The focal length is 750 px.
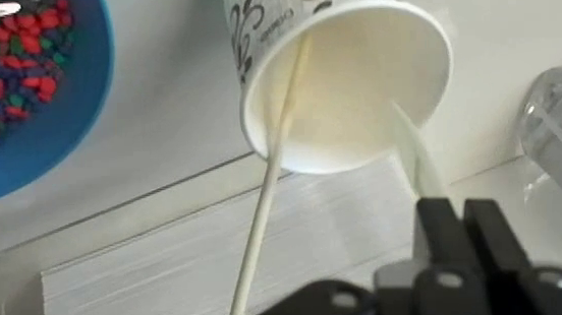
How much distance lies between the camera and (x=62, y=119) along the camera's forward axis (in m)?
0.338

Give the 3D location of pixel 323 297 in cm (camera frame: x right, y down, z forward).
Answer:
(0.7, 2.2, 11.9)

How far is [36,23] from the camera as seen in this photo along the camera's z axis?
31.9cm

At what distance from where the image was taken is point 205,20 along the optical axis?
388mm

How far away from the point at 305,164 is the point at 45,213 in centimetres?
21.0

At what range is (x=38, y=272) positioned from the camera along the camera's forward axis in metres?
0.488

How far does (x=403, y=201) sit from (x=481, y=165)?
4.97 inches

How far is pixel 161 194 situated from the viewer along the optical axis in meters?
0.470

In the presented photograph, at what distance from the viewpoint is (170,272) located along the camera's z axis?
1.511 feet

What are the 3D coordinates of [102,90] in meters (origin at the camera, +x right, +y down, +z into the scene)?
(-0.075, -0.028, 0.320)

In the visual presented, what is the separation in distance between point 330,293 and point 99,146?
0.331 meters

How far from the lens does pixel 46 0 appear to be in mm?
310

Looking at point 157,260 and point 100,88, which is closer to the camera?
point 100,88

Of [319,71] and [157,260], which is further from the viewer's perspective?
[157,260]

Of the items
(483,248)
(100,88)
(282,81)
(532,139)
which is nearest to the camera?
(483,248)

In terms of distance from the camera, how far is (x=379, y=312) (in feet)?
0.405

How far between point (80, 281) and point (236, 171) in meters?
0.119

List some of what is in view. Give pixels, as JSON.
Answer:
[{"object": "thin pale stick", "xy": [268, 190]}, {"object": "knife", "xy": [414, 155]}]
